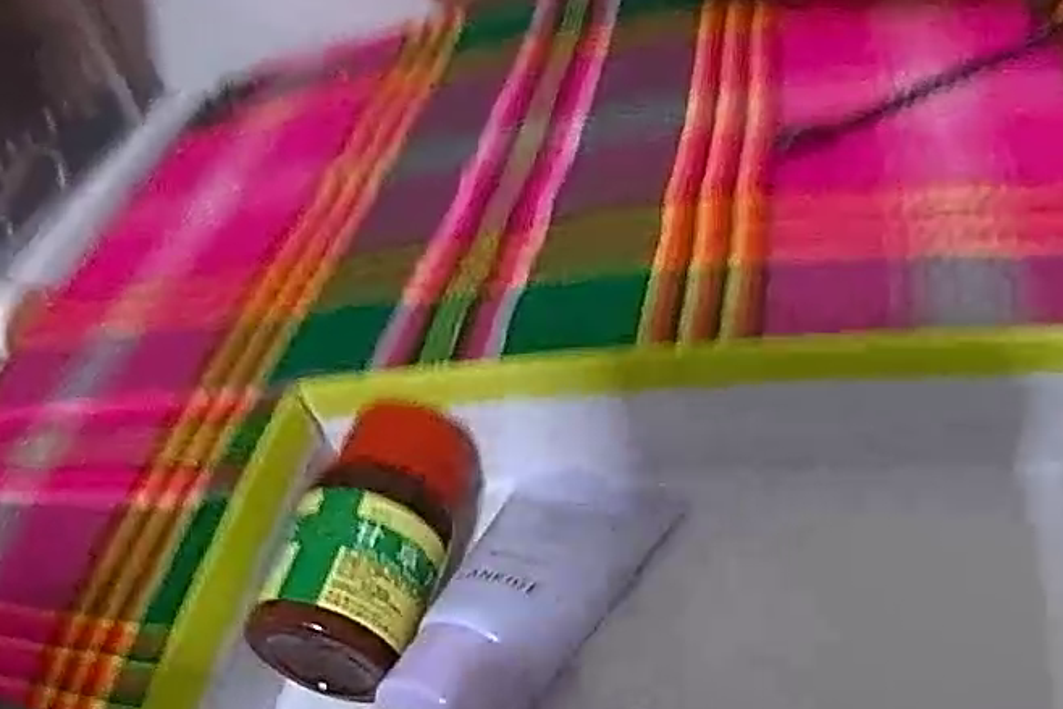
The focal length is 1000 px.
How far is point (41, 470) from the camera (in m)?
0.29
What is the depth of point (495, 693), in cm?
16.5
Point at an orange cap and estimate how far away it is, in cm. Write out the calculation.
Pixel: (427, 444)
Endpoints: (354, 419), (476, 474)
Apparent size = √((476 - 354)² + (474 - 419)²) = 134 px
Real size ≈ 2.7 cm
Distance from the camera = focal length × real size / apparent size = 1000 × 2.7 / 134 = 20.1 cm
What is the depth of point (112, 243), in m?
0.39
